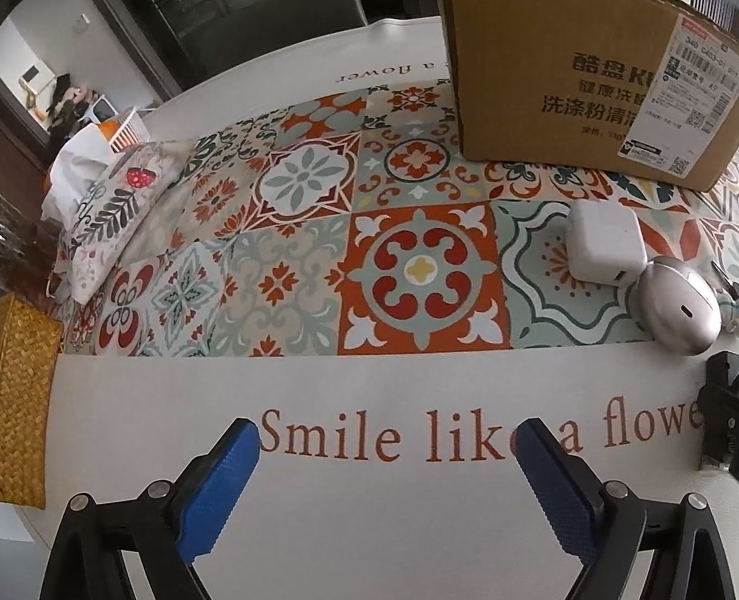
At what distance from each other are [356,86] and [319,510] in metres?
0.387

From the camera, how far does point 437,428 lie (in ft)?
0.486

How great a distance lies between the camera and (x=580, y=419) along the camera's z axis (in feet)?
0.427

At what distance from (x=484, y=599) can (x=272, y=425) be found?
0.149 meters

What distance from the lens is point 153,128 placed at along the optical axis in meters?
0.475

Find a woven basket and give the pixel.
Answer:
(14, 405)

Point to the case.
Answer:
(679, 304)

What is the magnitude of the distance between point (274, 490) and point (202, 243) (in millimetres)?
201

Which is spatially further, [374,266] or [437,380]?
[374,266]

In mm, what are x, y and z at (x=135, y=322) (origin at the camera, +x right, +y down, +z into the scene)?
(-210, 14, 240)

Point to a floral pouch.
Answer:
[108,213]

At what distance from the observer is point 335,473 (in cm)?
15.0

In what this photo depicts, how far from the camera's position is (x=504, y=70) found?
142mm

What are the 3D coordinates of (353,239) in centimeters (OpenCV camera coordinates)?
(-1.0, -3.9, 21.0)

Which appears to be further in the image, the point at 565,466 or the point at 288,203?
the point at 288,203

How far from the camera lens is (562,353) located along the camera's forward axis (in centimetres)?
14.7

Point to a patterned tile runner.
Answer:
[284, 245]

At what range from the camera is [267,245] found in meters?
0.228

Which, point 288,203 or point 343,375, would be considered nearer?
point 343,375

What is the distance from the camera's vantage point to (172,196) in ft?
1.017

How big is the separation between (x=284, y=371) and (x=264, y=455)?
0.050 meters
